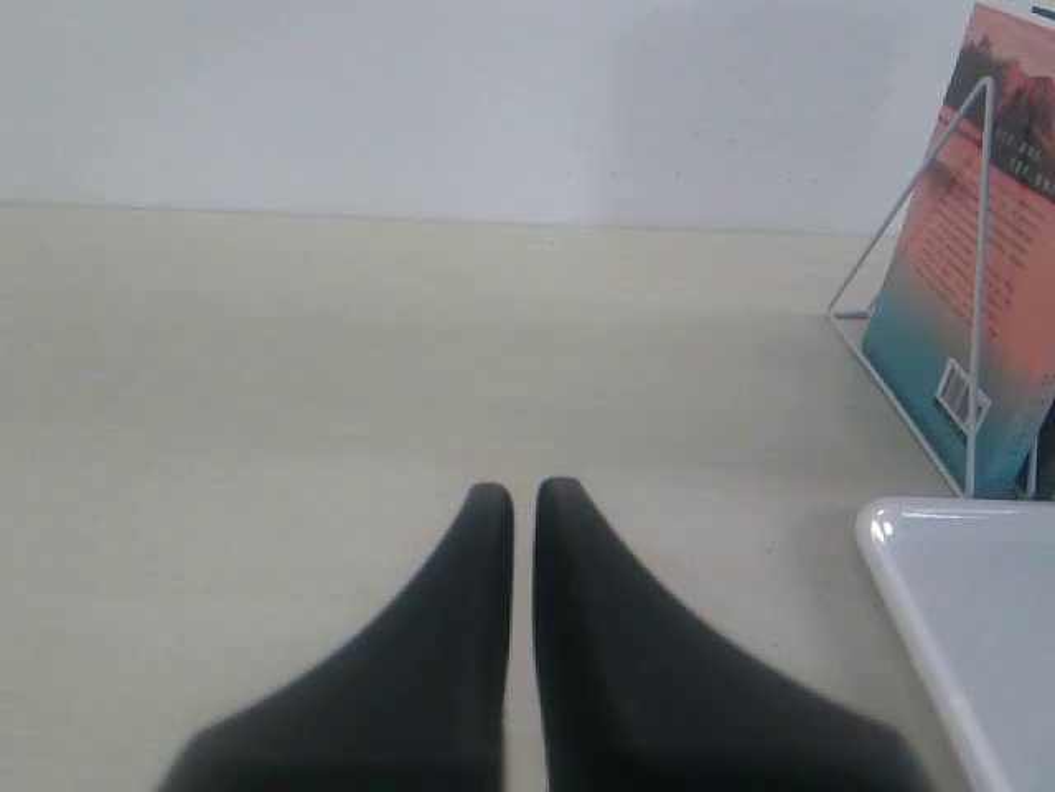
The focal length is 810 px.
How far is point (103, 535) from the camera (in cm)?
37.6
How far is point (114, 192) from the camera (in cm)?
67.4
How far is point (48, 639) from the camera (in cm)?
33.0
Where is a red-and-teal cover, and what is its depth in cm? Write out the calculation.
Position in the image: (948, 314)
Opposite edges: (956, 60), (956, 487)
Size in pixels = 487 - 60 = 427 px
Physical size ≈ 22.7 cm
Depth = focal length · physical size / size in pixels = 810 · 22.7 / 427 = 43.1 cm
